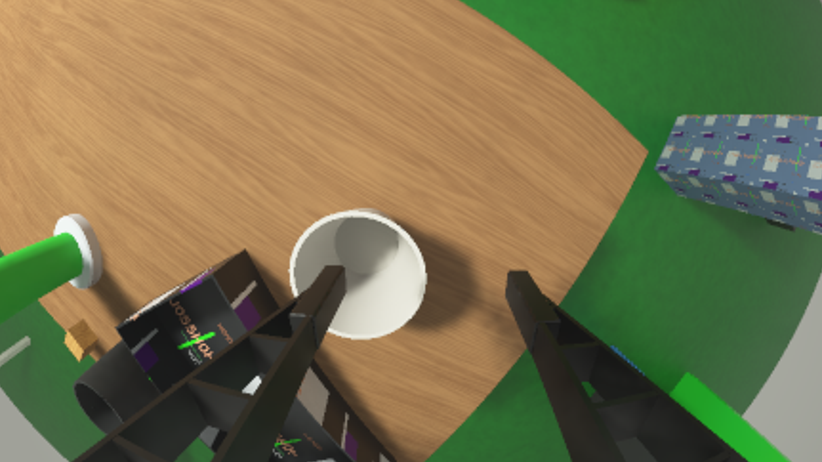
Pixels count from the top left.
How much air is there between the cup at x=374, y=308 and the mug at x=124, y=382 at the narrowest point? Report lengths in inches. 10.6 inches
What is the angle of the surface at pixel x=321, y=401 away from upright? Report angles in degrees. 0 degrees
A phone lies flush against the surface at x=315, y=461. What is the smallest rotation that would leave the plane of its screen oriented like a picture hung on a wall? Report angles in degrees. 90 degrees
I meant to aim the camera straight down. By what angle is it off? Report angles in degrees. 15 degrees
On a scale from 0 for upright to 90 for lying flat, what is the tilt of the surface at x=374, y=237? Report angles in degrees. 90 degrees
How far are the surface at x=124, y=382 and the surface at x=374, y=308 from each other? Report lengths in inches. 12.1 inches
